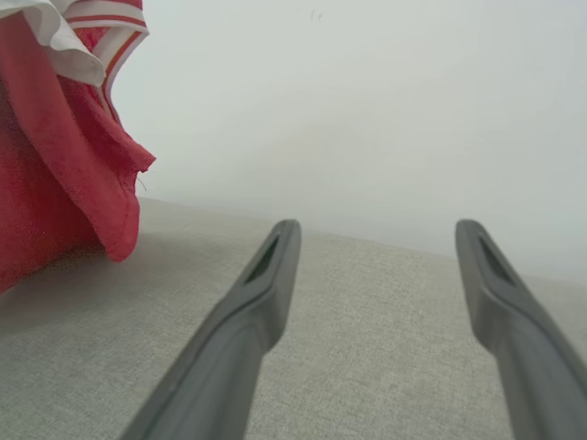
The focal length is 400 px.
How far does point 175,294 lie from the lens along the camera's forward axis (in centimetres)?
37.4

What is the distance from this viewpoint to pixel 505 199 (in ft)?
1.673

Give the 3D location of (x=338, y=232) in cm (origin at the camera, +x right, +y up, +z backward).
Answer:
(7.8, -2.1, -67.5)

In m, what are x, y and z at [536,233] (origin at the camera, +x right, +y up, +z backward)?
(0.343, -0.020, -0.504)

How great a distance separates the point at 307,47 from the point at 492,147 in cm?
30.5

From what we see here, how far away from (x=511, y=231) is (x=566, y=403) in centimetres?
54.1

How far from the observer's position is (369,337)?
0.976 feet

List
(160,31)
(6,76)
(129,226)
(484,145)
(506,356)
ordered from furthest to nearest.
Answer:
(160,31), (484,145), (129,226), (6,76), (506,356)

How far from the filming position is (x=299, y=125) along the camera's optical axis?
635mm

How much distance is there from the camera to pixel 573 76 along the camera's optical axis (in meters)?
0.414

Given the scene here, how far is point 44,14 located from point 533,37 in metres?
0.476

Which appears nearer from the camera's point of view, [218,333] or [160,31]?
[218,333]

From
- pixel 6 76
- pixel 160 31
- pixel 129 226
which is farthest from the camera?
pixel 160 31

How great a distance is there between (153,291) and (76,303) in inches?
2.37

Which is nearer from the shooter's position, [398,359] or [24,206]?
[398,359]

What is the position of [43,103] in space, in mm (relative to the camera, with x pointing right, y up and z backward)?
(-160, 76, -283)

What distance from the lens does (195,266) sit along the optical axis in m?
0.418

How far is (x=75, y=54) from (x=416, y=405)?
1.027 feet

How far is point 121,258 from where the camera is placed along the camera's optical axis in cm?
38.8

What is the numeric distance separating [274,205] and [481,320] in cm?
65.1

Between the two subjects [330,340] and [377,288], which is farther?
[377,288]

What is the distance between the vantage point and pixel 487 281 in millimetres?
77

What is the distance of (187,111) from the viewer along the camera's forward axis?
742 mm
